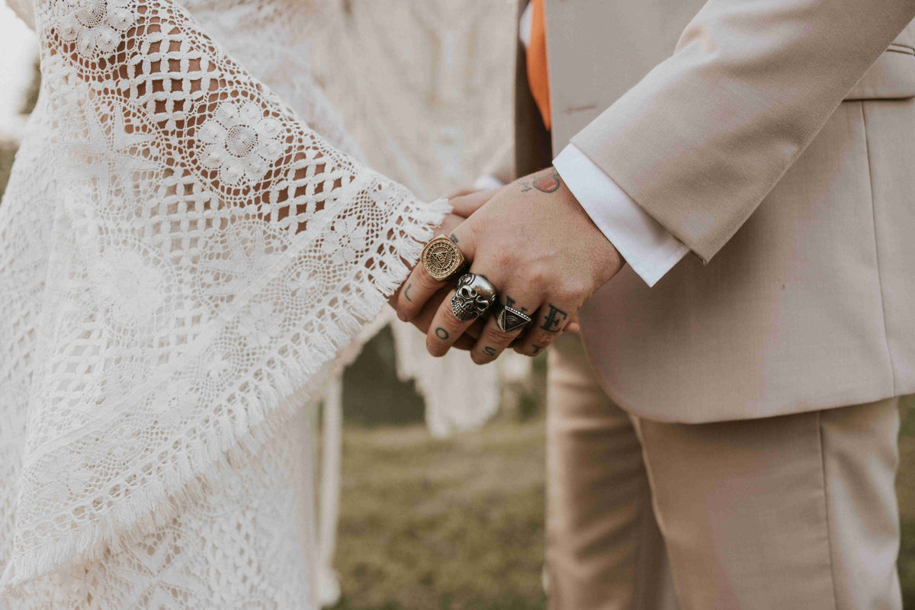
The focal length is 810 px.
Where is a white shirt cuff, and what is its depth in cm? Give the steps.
Pixel: (621, 216)
Endpoints: (560, 152), (668, 270)
Span in pixels = √((668 - 560)² + (270 - 152)²) = 160 px
Physical span ≈ 9.0 cm
Distance = focal length · physical span / span in pixels = 810 · 9.0 / 160 = 45.6 cm
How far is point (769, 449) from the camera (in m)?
0.50
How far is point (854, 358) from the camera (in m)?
0.48
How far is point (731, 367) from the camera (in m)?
0.49
